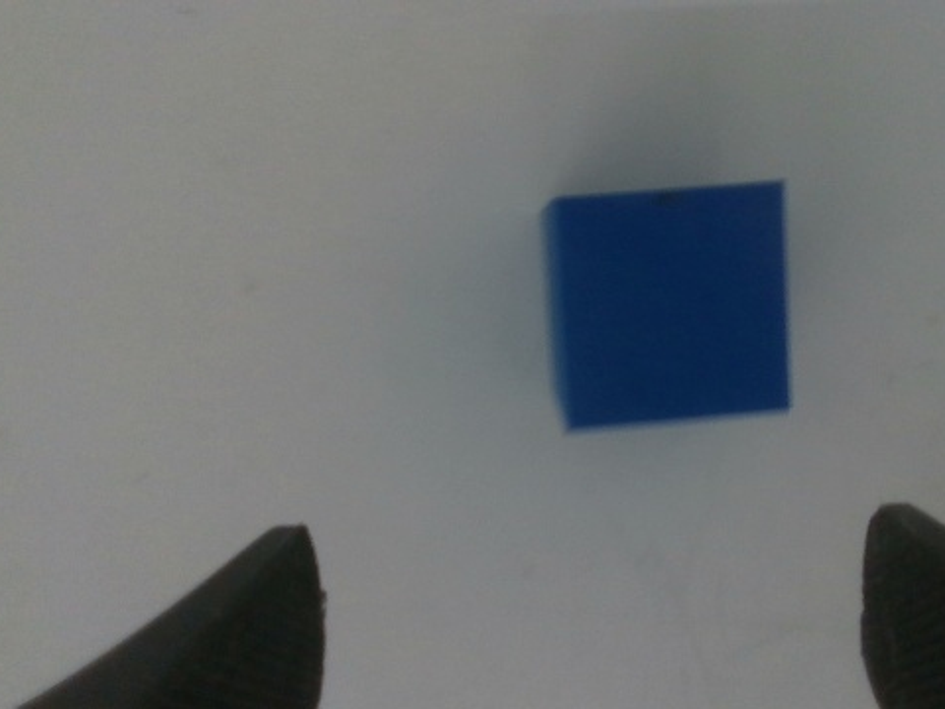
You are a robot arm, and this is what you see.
I need the width of the blue cube.
Options: 3 cm | 12 cm | 5 cm | 8 cm
Answer: 5 cm
How much distance separates the camera from the blue cube?
Options: 10 cm | 19 cm
Answer: 19 cm
